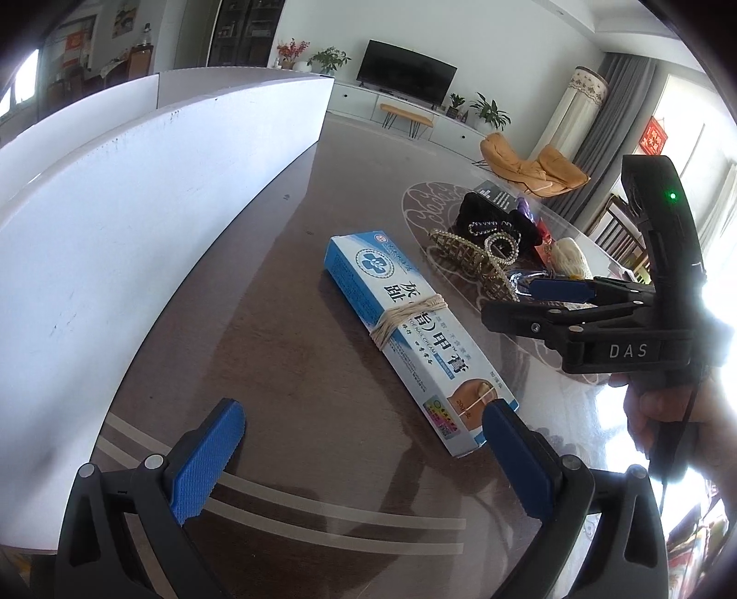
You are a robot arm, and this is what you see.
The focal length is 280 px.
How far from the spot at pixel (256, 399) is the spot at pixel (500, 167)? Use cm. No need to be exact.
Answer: approximately 214 centimeters
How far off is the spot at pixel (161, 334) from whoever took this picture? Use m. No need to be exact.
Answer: approximately 0.12 meters
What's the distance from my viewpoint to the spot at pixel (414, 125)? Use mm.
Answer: approximately 2232 millimeters
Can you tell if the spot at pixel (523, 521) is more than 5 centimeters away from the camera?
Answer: yes
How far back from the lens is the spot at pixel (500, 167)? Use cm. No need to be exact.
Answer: approximately 162 centimeters
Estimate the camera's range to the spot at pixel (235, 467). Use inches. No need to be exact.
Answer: approximately 4 inches
